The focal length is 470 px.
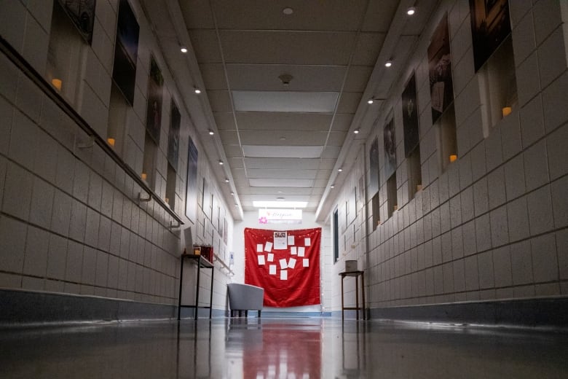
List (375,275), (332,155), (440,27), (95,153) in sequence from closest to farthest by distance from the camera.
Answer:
(95,153) < (440,27) < (375,275) < (332,155)

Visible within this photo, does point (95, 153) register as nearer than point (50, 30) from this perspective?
No

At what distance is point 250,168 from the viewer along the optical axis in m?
10.9

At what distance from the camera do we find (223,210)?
12891mm

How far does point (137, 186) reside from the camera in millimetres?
4828

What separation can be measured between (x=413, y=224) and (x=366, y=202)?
2906mm

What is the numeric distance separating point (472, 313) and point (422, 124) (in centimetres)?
239

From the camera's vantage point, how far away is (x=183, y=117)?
24.0 ft

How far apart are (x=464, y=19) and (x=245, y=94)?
12.0 ft

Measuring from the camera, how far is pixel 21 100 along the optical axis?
260 centimetres

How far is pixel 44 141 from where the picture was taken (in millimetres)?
2877

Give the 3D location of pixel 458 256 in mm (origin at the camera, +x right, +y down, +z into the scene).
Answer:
(1626, 628, 4336)

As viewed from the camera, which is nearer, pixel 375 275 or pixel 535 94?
pixel 535 94

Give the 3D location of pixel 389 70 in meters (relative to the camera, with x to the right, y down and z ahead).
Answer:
(1.43, -1.62, 6.32)

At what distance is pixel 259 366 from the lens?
3.03 feet

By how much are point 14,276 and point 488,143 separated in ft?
11.3

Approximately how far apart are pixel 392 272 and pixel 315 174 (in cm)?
482

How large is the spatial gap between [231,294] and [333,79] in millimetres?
7354

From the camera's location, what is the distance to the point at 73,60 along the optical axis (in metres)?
3.55

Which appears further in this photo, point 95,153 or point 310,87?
point 310,87

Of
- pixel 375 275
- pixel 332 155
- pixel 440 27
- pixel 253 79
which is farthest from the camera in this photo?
pixel 332 155

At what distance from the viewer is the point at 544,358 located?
115 cm

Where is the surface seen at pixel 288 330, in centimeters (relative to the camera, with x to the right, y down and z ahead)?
(3, 89, 294)
